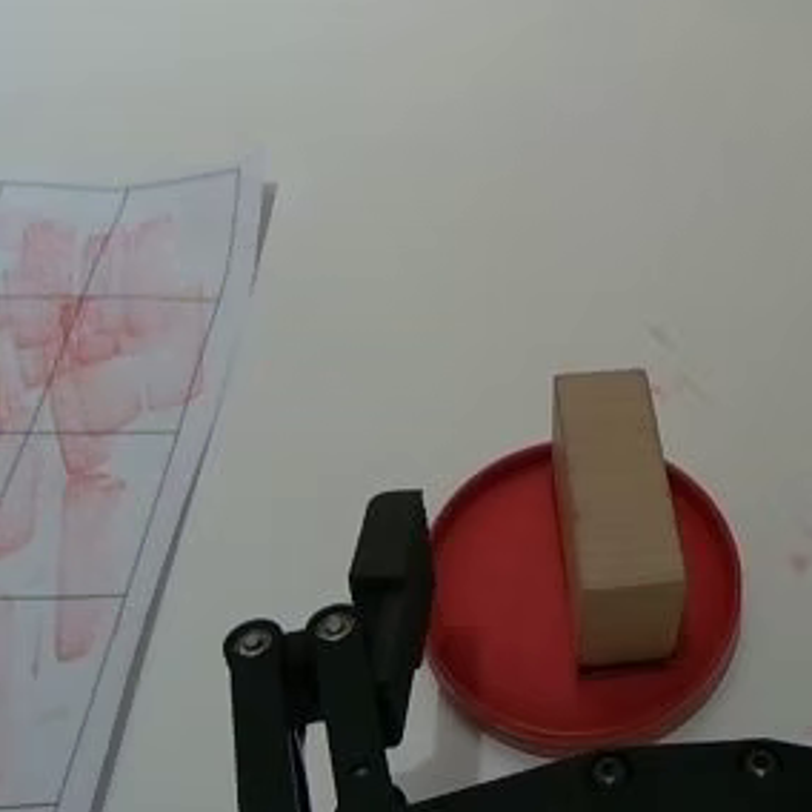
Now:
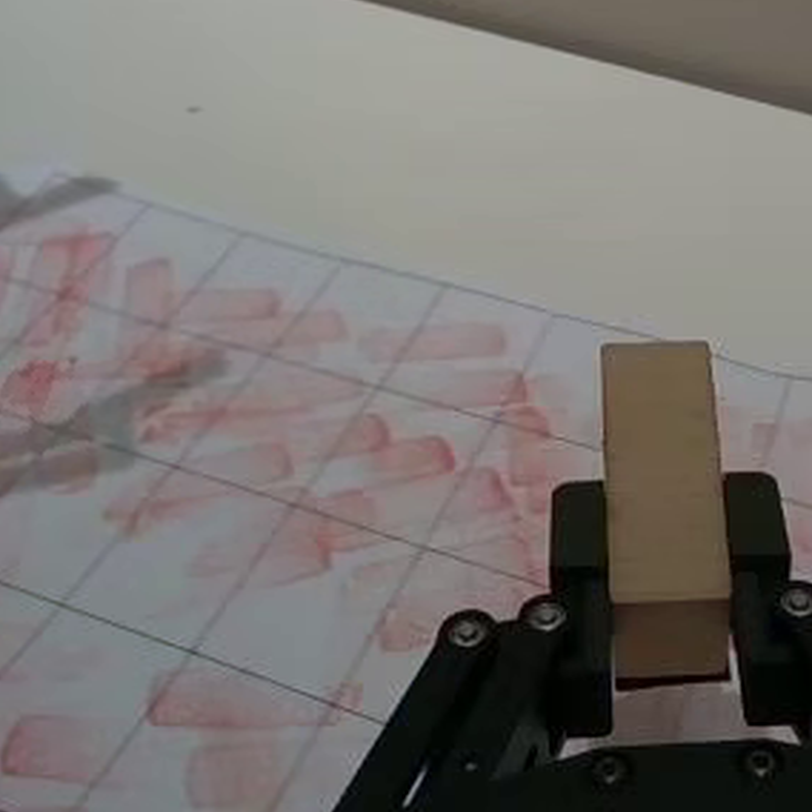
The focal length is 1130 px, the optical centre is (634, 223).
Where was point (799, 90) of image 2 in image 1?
out of view
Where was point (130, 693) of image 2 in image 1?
out of view
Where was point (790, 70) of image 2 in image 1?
out of view
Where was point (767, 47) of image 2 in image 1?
out of view
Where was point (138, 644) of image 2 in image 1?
out of view
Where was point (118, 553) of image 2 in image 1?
out of view
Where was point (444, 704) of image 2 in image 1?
on the gripper
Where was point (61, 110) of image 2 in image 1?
out of view
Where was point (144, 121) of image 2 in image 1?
out of view
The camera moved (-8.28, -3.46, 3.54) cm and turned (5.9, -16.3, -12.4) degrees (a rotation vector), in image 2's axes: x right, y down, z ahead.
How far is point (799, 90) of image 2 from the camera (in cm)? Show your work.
In image 1: out of view, so can't triangulate
Depth: about 37.1 cm
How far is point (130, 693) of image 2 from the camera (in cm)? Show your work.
In image 1: out of view, so can't triangulate
Depth: about 22.4 cm
